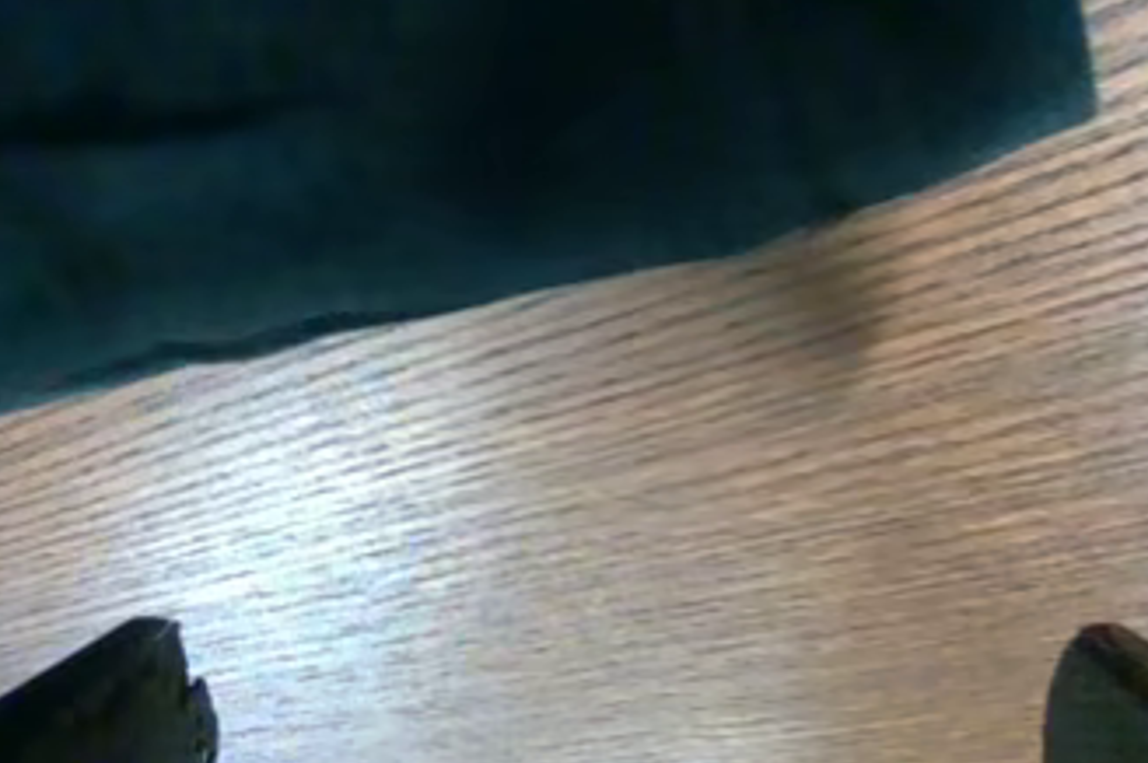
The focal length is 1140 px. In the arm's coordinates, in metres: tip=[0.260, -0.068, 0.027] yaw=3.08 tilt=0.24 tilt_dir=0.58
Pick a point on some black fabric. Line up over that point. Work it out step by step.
Black fabric: pixel (162, 1)
Going straight down, the gripper lands at: (690, 397)
Error right in the picture ≈ -0.053 m
Error up in the picture ≈ 0.043 m
Picture right, in the arm's axes = (cos(yaw), sin(yaw)) = (cos(3.08), sin(3.08)) = (-0.998, 0.062)
Picture up, in the arm's axes = (-sin(yaw), cos(yaw)) = (-0.062, -0.998)
Move = error right · picture right + error up · picture up = -0.053 · (-0.998, 0.062) + 0.043 · (-0.062, -0.998) = (0.050, -0.046) m
Goal = tip + move = (0.260, -0.068) + (0.050, -0.046) = (0.310, -0.114) m
Distance to move = √(0.050² + (-0.046)²) = 0.068 m
Lined up to begin with (within 0.02 m)? 0.068 ≥ 0.02, so no
